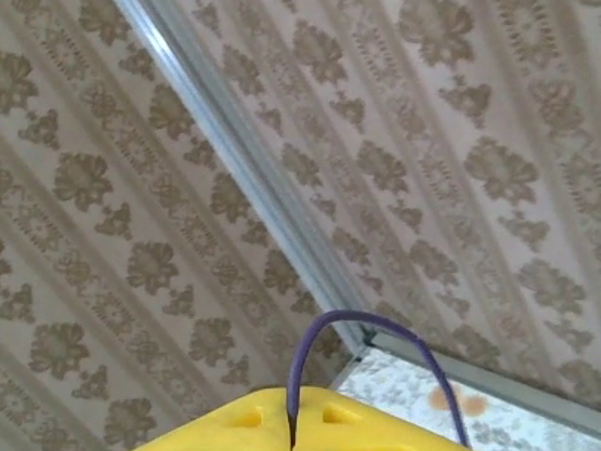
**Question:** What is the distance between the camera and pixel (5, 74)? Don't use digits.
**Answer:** Fifty-nine centimetres

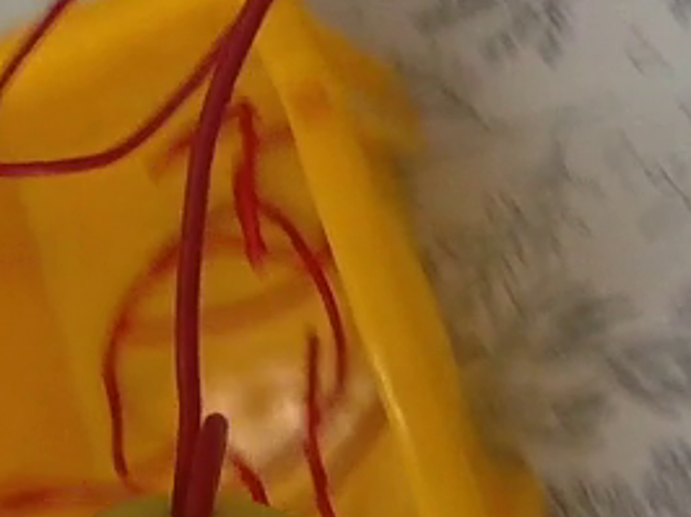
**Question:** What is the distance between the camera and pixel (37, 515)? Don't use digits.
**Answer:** Twenty-four centimetres

